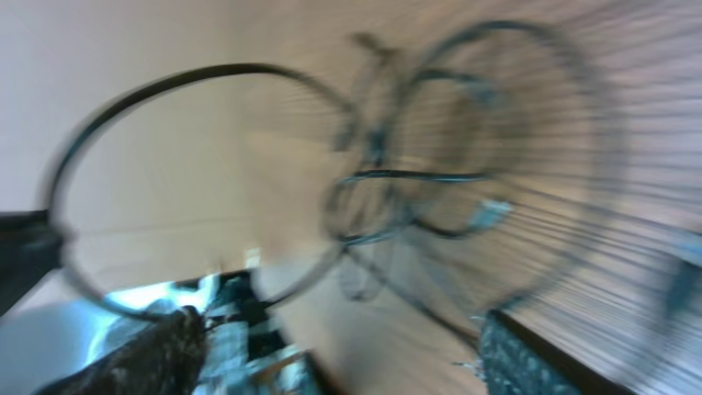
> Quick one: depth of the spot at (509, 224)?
about 23.1 centimeters
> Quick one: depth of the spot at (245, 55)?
about 81.3 centimeters
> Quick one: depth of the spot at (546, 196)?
about 20.7 centimeters
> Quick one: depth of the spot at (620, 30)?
about 16.6 centimeters
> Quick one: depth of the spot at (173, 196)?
about 87.0 centimeters
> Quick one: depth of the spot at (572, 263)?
about 19.7 centimeters
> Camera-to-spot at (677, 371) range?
about 16.1 centimeters
